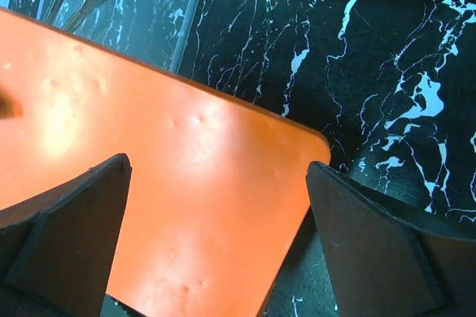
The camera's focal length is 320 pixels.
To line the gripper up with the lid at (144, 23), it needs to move 11 cm to the left.
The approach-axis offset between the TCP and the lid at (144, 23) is 34 cm.
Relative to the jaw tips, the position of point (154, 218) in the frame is lower.
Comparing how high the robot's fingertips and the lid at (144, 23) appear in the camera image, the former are lower.
